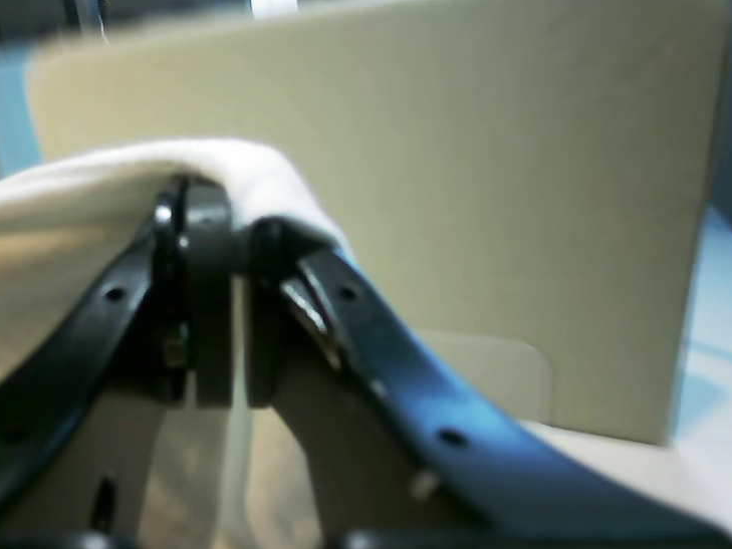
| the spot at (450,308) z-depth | 61 cm |
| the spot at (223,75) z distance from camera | 52 cm |
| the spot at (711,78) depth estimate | 46 cm |
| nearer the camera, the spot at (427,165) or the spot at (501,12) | the spot at (501,12) |
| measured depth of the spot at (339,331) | 8 cm |
